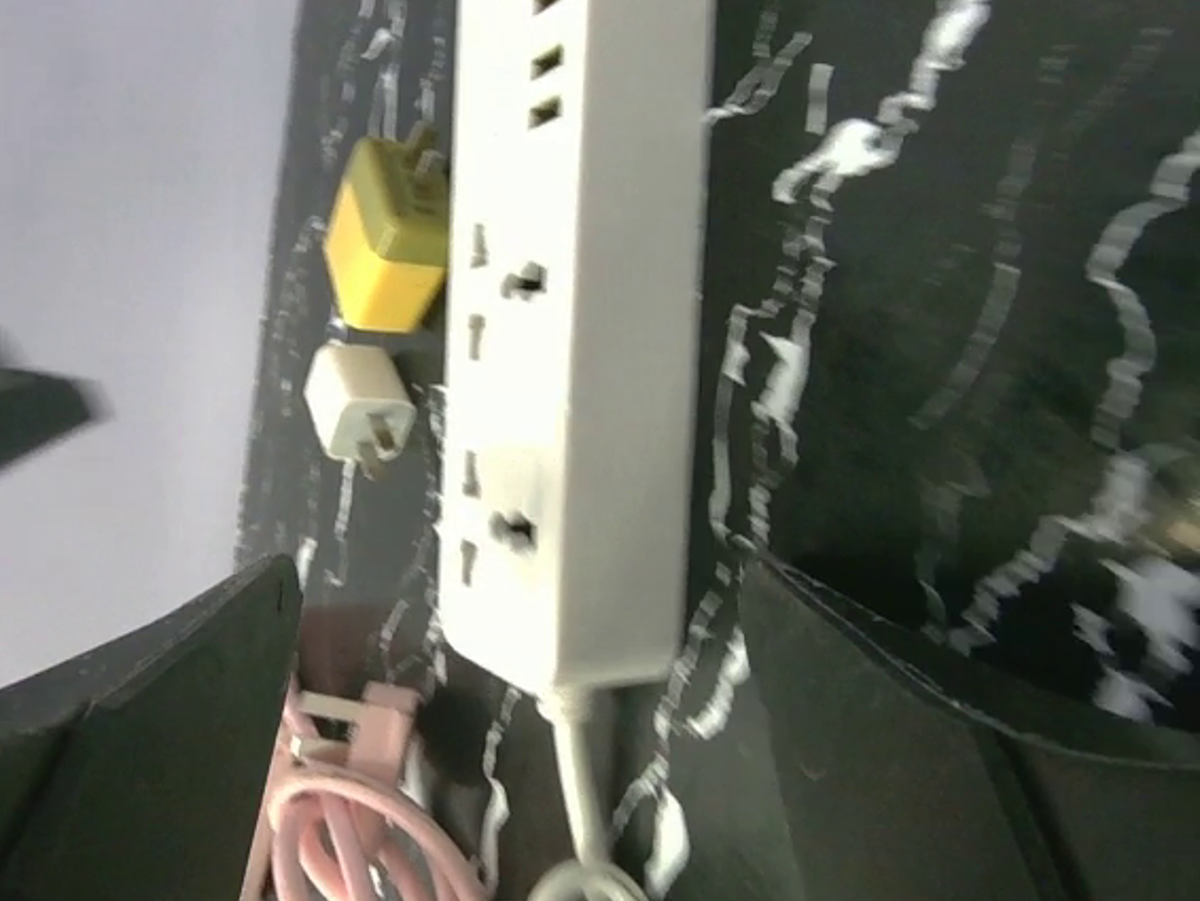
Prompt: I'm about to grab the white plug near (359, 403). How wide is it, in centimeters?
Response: 3.3 cm

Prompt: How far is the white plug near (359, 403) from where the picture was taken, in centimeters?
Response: 26.3 cm

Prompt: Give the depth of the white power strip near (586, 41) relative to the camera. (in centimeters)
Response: 14.7 cm

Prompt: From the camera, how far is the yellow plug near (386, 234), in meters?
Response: 0.232 m

